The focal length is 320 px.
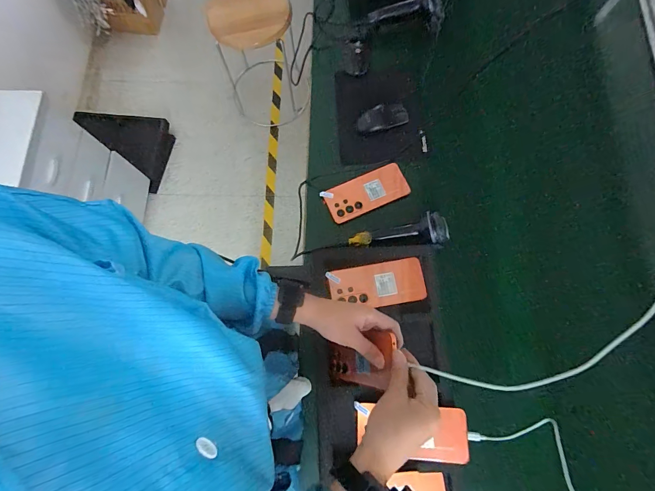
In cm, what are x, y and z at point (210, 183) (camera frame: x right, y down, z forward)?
(-51.3, -27.1, 142.1)

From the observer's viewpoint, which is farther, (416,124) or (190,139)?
(190,139)

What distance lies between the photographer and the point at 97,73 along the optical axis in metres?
1.607

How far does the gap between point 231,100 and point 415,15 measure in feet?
3.306

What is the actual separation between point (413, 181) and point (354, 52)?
329mm

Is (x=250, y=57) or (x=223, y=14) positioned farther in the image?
(x=250, y=57)

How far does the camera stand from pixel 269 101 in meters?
1.519

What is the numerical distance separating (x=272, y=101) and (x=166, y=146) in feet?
1.748

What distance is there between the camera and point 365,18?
0.742 meters

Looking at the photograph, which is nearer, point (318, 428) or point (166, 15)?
point (318, 428)

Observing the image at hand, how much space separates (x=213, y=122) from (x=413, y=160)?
1.131 metres

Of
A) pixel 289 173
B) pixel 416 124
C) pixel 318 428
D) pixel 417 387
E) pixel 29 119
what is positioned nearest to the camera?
pixel 417 387

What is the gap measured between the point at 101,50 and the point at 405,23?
1652 mm

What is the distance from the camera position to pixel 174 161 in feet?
4.753

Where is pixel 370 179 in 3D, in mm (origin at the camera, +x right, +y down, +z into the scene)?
(89, -136, 672)

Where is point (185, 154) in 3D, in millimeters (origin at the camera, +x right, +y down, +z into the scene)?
(-637, -409, 1455)

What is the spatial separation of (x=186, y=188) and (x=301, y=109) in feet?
2.075

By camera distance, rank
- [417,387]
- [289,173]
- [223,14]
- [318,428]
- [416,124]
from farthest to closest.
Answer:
[289,173] → [223,14] → [416,124] → [318,428] → [417,387]

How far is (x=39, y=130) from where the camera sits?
0.966 metres

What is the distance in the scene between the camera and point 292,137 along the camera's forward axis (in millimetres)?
1507

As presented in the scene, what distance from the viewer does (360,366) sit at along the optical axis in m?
0.483

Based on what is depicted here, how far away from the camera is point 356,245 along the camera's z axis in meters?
0.623

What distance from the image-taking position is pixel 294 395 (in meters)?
0.466
